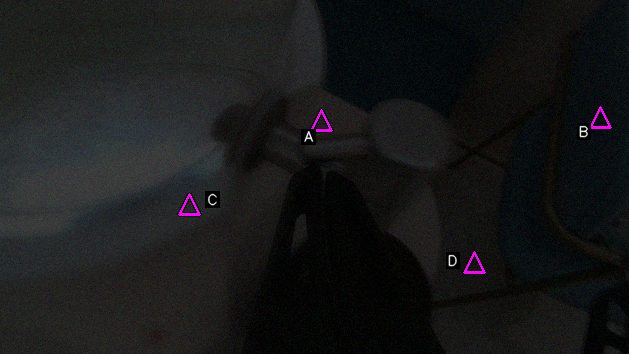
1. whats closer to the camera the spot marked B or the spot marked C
the spot marked C
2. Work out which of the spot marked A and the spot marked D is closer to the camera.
the spot marked A
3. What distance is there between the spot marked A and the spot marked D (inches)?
~40.0 inches
